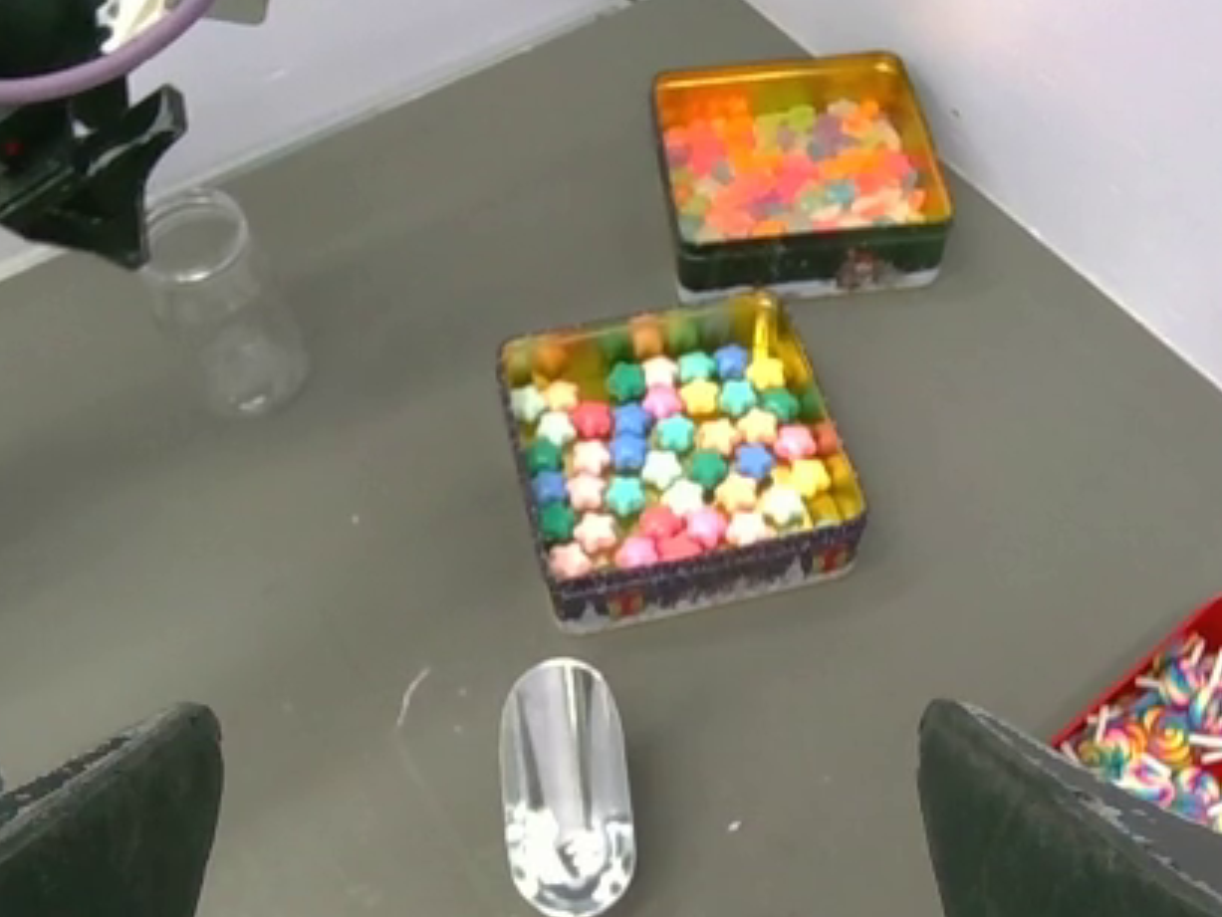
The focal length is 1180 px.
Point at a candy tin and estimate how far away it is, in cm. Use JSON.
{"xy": [688, 473], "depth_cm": 66.3}
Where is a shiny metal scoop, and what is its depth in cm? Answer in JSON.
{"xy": [560, 733], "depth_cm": 54.3}
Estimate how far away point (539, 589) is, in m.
0.65
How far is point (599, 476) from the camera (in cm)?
66.7
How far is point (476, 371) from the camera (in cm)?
73.0
